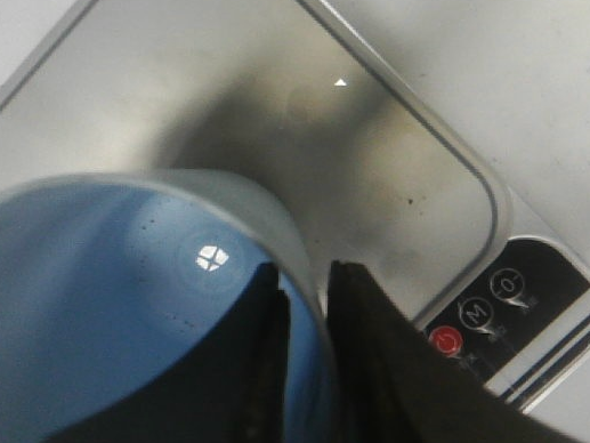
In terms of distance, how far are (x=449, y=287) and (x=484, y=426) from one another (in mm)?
112

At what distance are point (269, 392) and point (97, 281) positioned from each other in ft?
0.34

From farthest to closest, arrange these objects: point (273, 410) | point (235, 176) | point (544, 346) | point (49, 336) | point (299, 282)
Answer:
point (544, 346) > point (235, 176) > point (49, 336) > point (299, 282) > point (273, 410)

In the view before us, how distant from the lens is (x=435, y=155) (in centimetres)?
16.6

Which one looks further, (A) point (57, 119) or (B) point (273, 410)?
(A) point (57, 119)

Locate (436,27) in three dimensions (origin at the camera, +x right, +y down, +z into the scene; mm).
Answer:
(50, -68, 192)

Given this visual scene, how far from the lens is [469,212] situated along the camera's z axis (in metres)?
0.17

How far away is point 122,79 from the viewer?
167mm

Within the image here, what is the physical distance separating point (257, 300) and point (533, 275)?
0.12 metres

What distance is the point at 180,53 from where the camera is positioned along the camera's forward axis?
16.5cm

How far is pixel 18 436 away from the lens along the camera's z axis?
0.416ft

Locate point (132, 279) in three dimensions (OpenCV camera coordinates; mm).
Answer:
(-52, 18, 185)

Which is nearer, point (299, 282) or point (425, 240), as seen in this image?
point (299, 282)

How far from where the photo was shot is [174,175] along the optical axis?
0.17 m

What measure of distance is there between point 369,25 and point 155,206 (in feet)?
0.32

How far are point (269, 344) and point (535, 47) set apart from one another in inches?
6.17

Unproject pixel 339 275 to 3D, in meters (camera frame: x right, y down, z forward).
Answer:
(0.009, 0.011, 0.119)

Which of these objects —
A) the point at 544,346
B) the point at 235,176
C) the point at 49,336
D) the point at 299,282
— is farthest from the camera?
the point at 544,346

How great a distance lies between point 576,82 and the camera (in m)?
0.19

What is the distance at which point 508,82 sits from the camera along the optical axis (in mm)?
194

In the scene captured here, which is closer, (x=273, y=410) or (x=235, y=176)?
(x=273, y=410)

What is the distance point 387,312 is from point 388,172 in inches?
3.02

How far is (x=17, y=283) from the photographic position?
13.6cm
